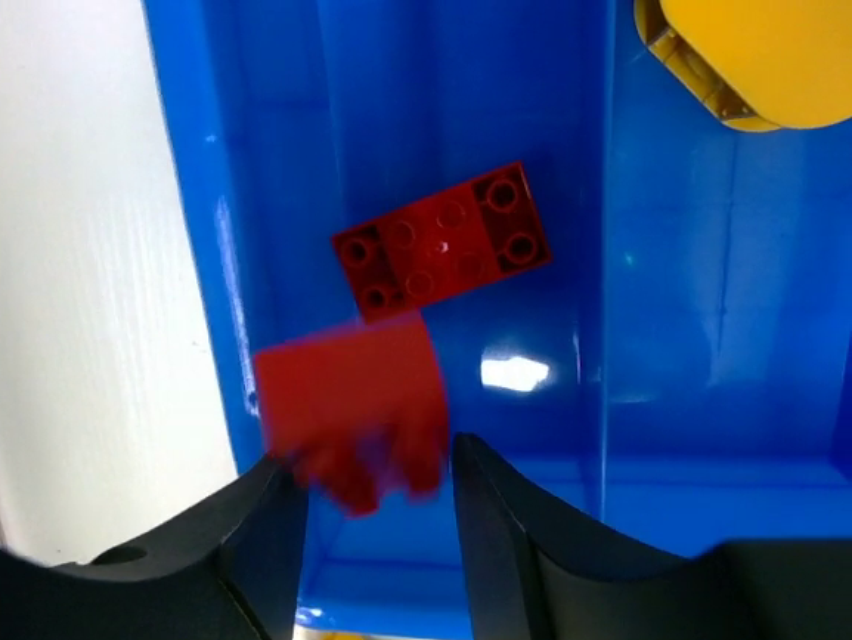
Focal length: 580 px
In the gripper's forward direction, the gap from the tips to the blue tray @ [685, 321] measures 5 cm.
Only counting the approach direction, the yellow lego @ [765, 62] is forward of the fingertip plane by 6 cm.
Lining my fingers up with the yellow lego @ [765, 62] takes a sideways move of 9 cm to the right.
